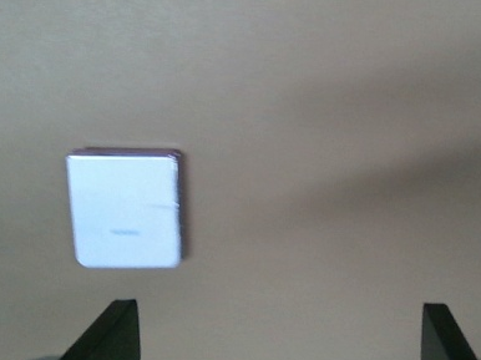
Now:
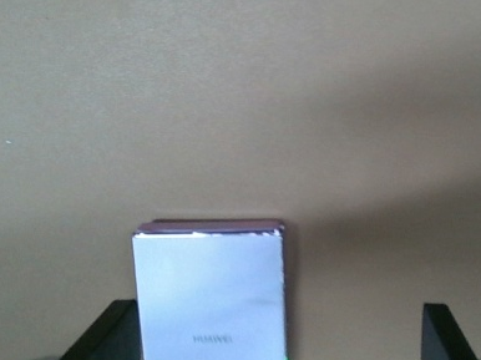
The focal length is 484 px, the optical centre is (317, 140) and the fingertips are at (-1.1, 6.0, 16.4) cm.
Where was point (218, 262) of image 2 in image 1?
[129, 177]
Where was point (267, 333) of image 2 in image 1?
[165, 229]
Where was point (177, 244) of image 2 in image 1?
[100, 164]
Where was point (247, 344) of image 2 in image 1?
[150, 237]
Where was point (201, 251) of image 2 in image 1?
[117, 169]
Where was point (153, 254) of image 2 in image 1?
[83, 171]
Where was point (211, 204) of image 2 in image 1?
[128, 137]
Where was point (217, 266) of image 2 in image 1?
[128, 180]
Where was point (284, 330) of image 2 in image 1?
[179, 228]
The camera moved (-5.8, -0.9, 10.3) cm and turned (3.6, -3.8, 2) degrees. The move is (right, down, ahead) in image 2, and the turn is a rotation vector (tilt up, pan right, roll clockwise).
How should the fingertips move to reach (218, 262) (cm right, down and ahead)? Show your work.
In image 1: (129, 177)
Lens distortion: small
Without the rotation = (129, 177) rotated by (-3.6, 3.8, -2) degrees = (166, 212)
Disparity in x = 166 - 218 = -52 px
Pixels from centre = 166 - 317 = -151 px
Depth = (focal length * move right - pixels from centre * move ahead) / disparity = (484 * (-5.8) - (-151) * 10.3) / (-52) = (-2807.2 - (-1555.3)) / (-52) = -1251.9 / (-52) = 24.1 cm
Right of the camera = (x - centre x) * depth / focal length = (218 - 317) * 24.1 / 484 = -4.9 cm
Down from the camera = (y - centre y) * depth / focal length = (262 - 140) * 24.1 / 484 = 6.1 cm
Offset = (right, down, depth) - fingertips = (-4.9, 6.1, 24.1) - (-1.1, 6.0, 16.4) = (-3.8, 0.1, 7.7) cm
Between the fingers? no
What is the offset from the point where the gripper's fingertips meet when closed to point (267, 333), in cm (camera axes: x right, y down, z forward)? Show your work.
In image 1: (165, 229)
Lens distortion: small
Without the rotation = (165, 229) rotated by (-3.6, 3.8, -2) degrees = (201, 264)
Disparity in y = 264 - 333 = -69 px
Pixels from centre = 264 - 140 = 124 px
Depth = (focal length * move down - pixels from centre * move ahead) / disparity = (484 * (-0.9) - 124 * 10.3) / (-69) = (-435.6 - 1277.2) / (-69) = -1712.8 / (-69) = 24.8 cm
Right of the camera = (x - centre x) * depth / focal length = (267 - 317) * 24.8 / 484 = -2.6 cm
Down from the camera = (y - centre y) * depth / focal length = (333 - 140) * 24.8 / 484 = 9.9 cm
Offset = (right, down, depth) - fingertips = (-2.6, 9.9, 24.8) - (-1.1, 6.0, 16.4) = (-1.5, 3.9, 8.4) cm
Between the fingers? no
